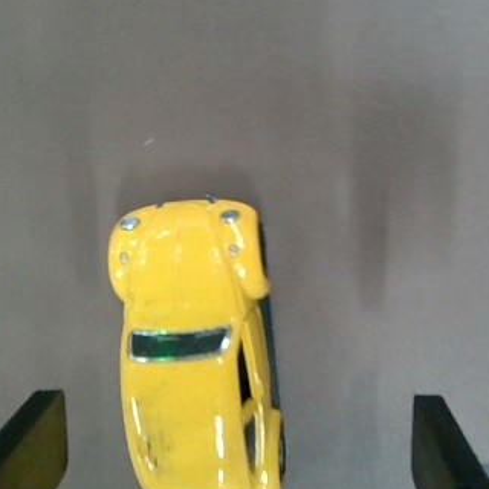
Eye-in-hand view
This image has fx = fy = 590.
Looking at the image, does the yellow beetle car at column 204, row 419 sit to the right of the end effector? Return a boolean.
False
